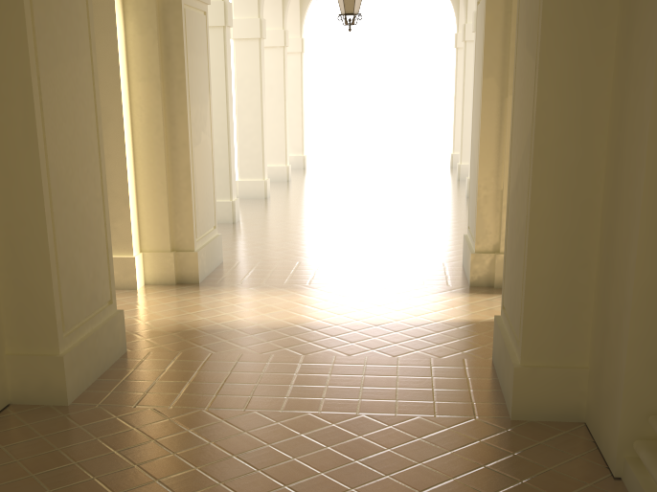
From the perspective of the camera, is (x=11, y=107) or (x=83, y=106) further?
(x=83, y=106)

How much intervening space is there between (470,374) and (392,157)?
2457 centimetres

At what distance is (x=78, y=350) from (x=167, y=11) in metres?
5.21

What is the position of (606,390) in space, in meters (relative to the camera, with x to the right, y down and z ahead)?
(1.85, 0.97, 5.63)

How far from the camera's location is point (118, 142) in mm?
10427

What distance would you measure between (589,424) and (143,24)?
7.22m

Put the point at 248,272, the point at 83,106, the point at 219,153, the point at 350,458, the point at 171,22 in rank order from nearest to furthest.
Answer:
the point at 350,458 → the point at 83,106 → the point at 171,22 → the point at 248,272 → the point at 219,153

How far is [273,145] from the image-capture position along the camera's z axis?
23.6 meters

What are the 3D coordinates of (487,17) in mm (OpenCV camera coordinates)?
(1835, -2619, 10190)

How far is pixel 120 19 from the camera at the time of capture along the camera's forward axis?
10314 mm

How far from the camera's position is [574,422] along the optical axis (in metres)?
6.25

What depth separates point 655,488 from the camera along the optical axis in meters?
4.85

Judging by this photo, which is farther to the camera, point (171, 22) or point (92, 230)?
point (171, 22)

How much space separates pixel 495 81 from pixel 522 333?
15.9 ft

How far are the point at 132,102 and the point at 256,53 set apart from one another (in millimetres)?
9174

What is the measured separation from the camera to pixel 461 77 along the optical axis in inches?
1046

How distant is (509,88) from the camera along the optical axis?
10.2m

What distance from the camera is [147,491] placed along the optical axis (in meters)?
5.12

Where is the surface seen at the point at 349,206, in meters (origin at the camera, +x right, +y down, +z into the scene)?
(0.44, -0.84, 18.38)

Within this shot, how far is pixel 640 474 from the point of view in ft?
16.5

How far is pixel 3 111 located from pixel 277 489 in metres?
3.48

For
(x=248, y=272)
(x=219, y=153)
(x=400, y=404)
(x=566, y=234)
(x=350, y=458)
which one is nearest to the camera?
(x=350, y=458)
